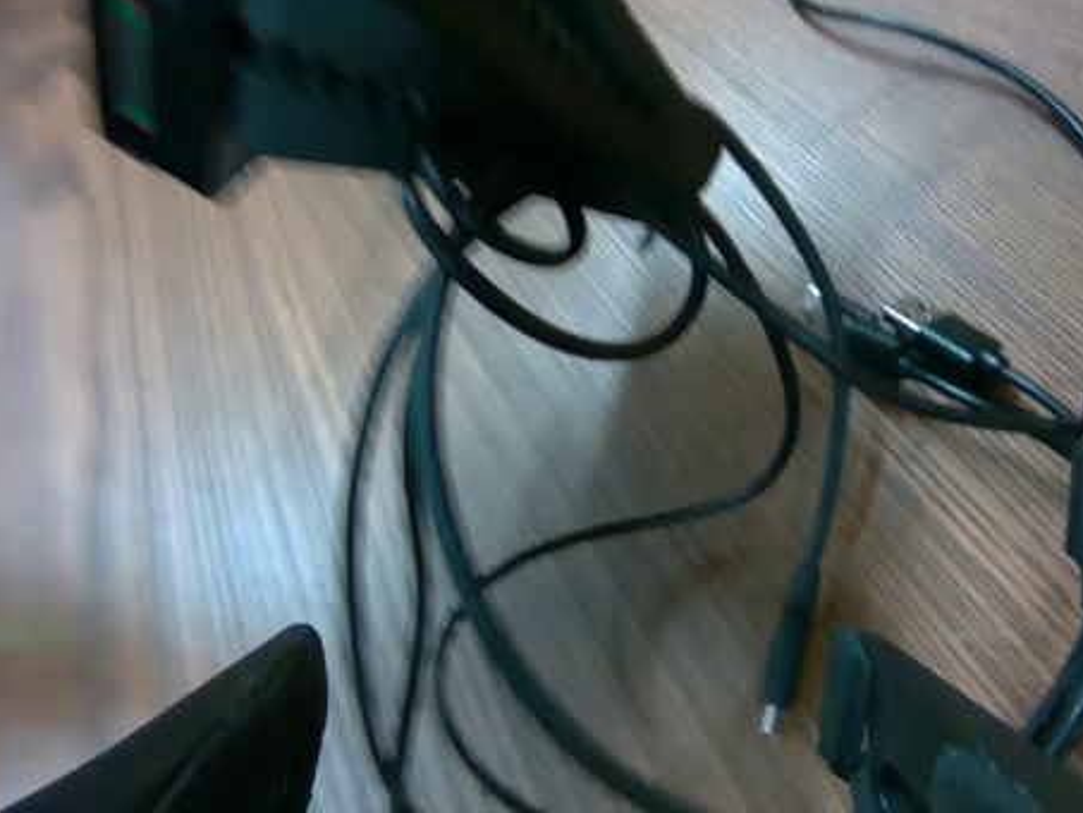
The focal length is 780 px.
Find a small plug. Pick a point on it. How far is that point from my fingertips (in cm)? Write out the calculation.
Where the fingertips would meet: pixel (583, 665), depth ≈ 9.5 cm
Small plug: pixel (792, 634), depth ≈ 19.3 cm
Ahead = object depth - fingertip depth = 19.3 - 9.5 = 9.8 cm
Right of the fingertips ≈ 5.2 cm
Down from the fingertips ≈ 2.9 cm
Straight-line distance = sqrt(ahead^2 + right^2 + down^2) = sqrt(9.8^2 + 5.2^2 + 2.9^2) = 11.5 cm
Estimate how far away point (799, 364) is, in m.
0.23
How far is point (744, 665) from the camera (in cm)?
19.8
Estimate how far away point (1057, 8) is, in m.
0.25
